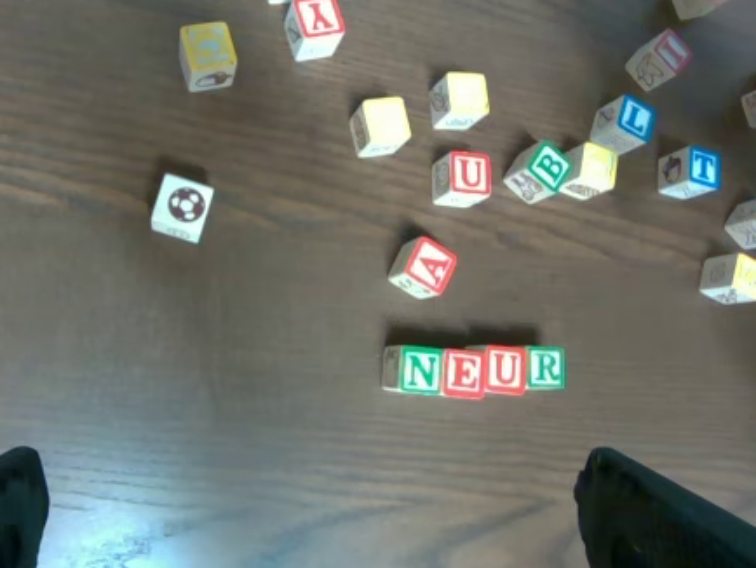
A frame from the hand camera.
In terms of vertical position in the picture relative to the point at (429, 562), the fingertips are further up.
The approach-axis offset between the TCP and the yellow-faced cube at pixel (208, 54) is 0.310 meters.
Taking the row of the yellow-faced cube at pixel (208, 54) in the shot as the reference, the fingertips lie below it.
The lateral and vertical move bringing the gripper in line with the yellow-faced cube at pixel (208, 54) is 0.062 meters to the left and 0.044 meters up.
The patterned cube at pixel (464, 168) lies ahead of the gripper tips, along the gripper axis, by 0.312 meters.
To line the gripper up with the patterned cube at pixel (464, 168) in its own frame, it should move 0.107 meters to the right and 0.028 meters down.
